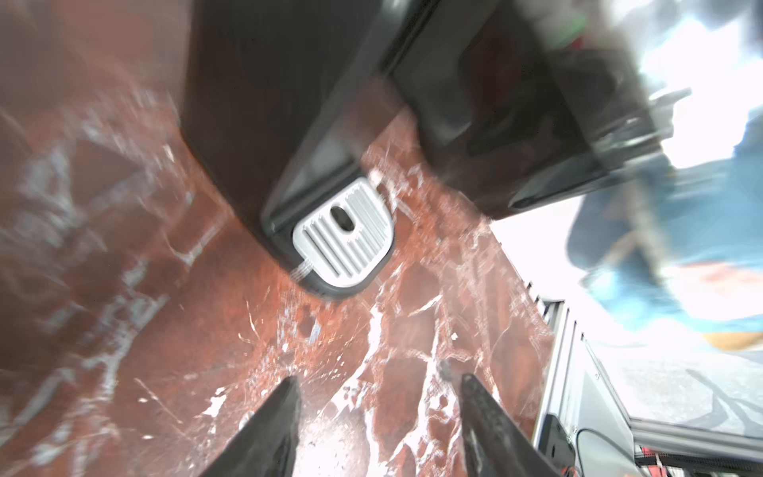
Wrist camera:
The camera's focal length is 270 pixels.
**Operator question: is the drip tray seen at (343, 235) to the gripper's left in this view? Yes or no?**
Yes.

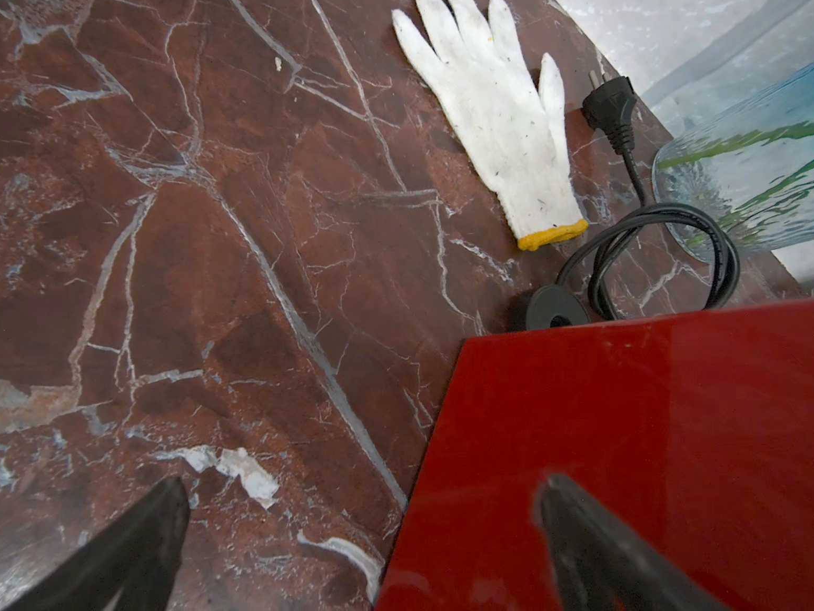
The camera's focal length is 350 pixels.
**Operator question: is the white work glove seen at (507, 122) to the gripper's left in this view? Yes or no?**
No.

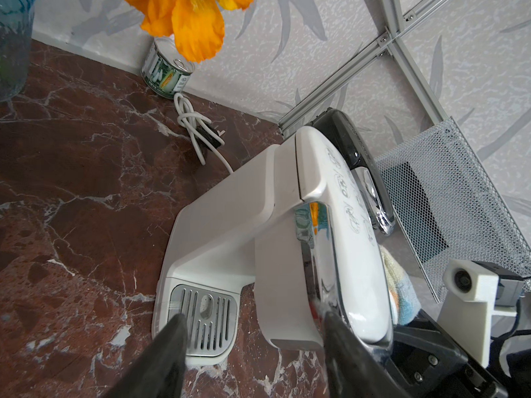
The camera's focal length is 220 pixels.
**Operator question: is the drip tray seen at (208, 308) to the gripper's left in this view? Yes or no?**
Yes.

